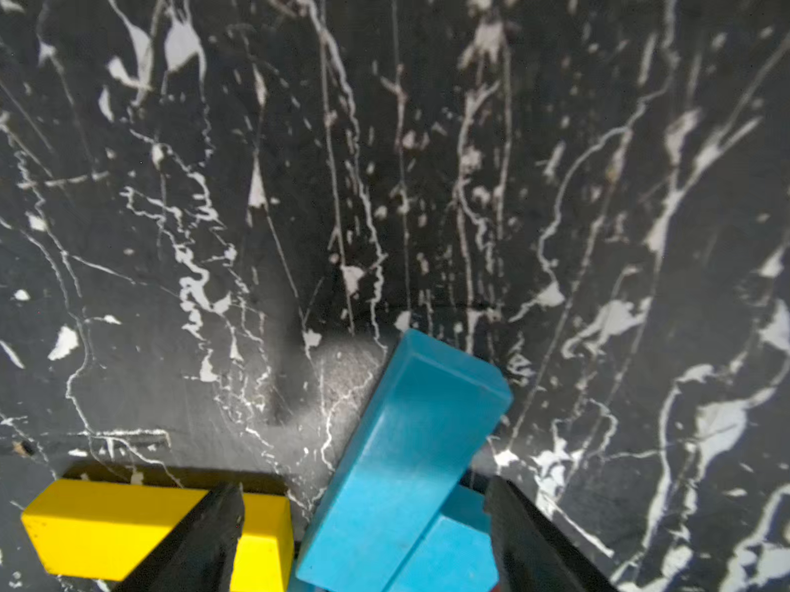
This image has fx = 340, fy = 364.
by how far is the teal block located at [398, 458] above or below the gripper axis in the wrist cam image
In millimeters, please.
Up by 9mm.
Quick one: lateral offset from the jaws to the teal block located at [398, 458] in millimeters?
Right by 8mm.
